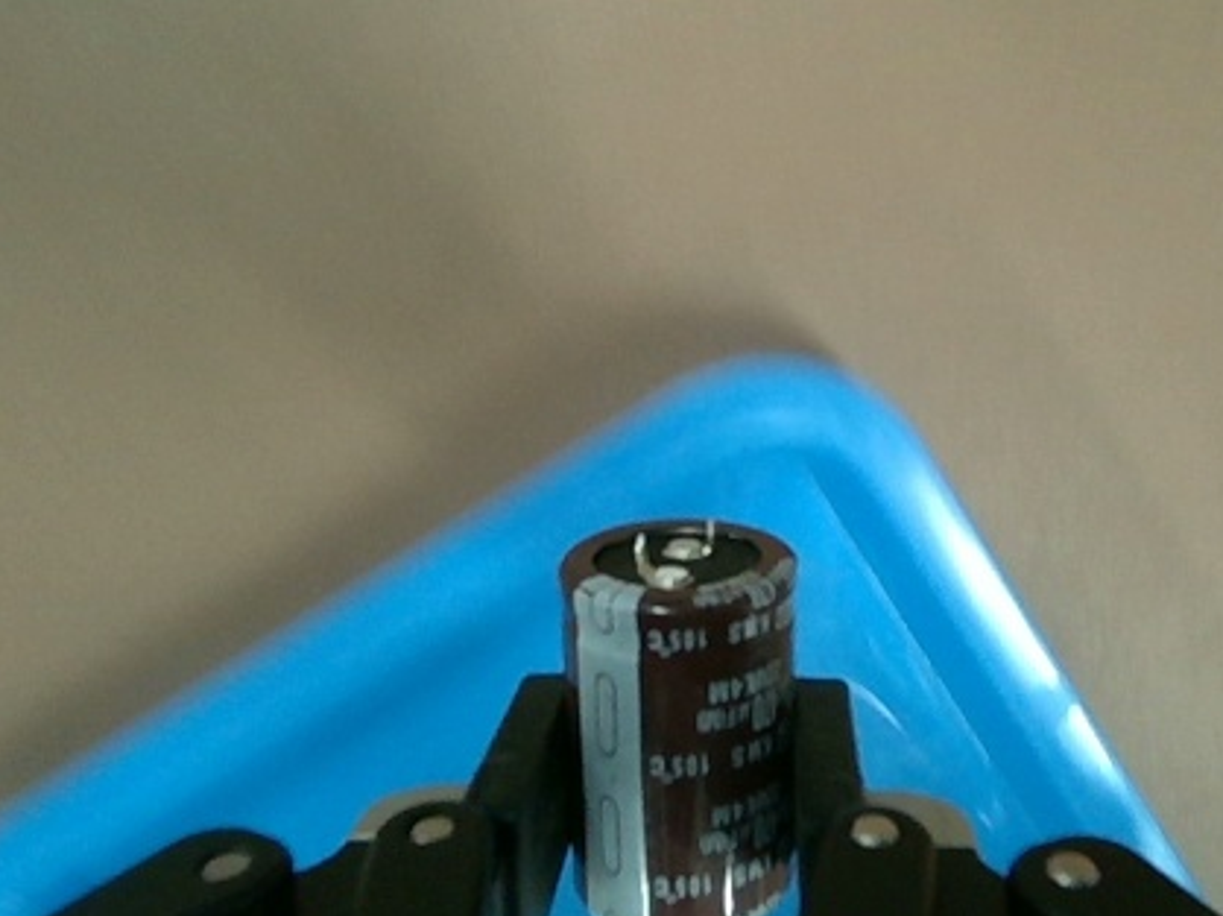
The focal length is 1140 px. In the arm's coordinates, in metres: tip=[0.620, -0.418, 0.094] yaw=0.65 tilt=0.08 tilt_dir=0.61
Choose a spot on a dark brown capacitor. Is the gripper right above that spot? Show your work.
Dark brown capacitor: at (680, 718)
Going straight down, the gripper lands at: (681, 783)
Error right in the picture: about 0.001 m
Error up in the picture: about 0.022 m
Picture right, in the arm's axes = (cos(yaw), sin(yaw)) = (cos(0.65), sin(0.65)) = (0.796, 0.605)
Picture up, in the arm's axes = (-sin(yaw), cos(yaw)) = (-0.605, 0.796)
Move = error right * picture right + error up * picture up = 0.001 * (0.796, 0.605) + 0.022 * (-0.605, 0.796) = (-0.013, 0.018) m
New position = tip + move = (0.620, -0.418) + (-0.013, 0.018) = (0.607, -0.400) m
Length of the move = sqrt((-0.013)^2 + 0.018^2) = 0.022 m
Lined up (within 0.02 m)? 0.022 >= 0.02, so no
